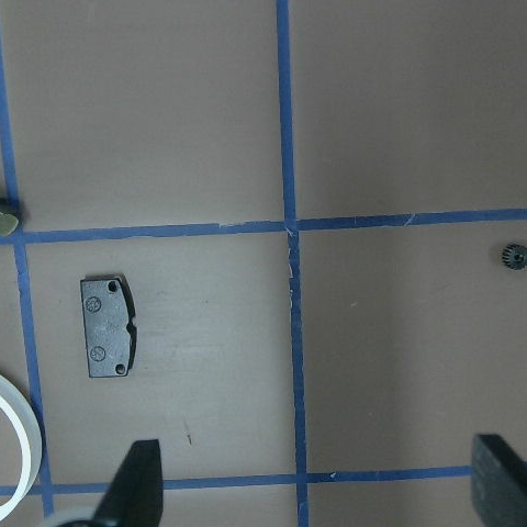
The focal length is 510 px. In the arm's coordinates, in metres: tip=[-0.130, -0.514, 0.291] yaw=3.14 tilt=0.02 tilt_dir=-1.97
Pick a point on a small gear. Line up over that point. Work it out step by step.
Small gear: pixel (515, 255)
Spot straight below the gripper: (287, 298)
Offset right in the image: about 0.201 m
Offset up in the image: about 0.034 m
Image right, in the arm's axes = (cos(yaw), sin(yaw)) = (cos(3.14), sin(3.14)) = (-1.000, 0.002)
Image up, in the arm's axes = (-sin(yaw), cos(yaw)) = (-0.002, -1.000)
Move = offset right * image right + offset up * image up = 0.201 * (-1.000, 0.002) + 0.034 * (-0.002, -1.000) = (-0.201, -0.034) m
Goal = tip + move = (-0.130, -0.514) + (-0.201, -0.034) = (-0.331, -0.548) m
Length of the move = sqrt((-0.201)^2 + (-0.034)^2) = 0.204 m
Lined up already (within 0.02 m)? 0.204 >= 0.02, so no
